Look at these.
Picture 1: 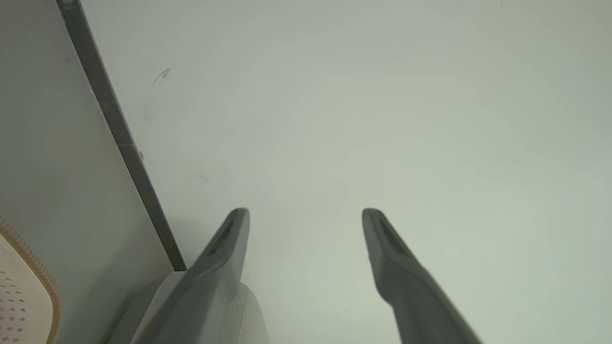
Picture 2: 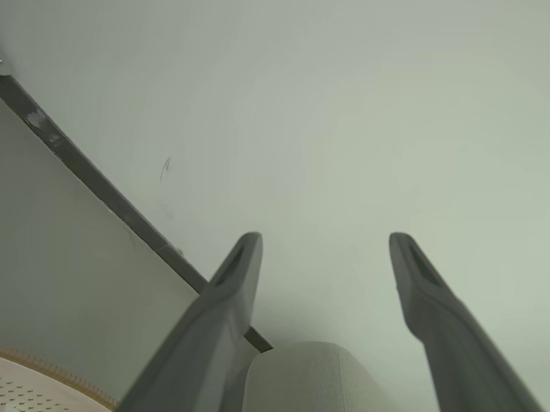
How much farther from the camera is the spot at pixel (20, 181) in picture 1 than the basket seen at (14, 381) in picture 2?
10cm
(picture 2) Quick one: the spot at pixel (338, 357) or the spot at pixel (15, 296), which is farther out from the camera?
the spot at pixel (338, 357)
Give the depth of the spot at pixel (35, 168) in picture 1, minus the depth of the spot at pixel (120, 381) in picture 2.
-10cm
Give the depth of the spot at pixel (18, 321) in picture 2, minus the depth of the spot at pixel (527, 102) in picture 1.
-9cm
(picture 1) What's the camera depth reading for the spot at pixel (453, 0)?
approx. 55cm
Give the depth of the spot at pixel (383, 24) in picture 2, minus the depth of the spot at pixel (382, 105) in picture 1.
-11cm
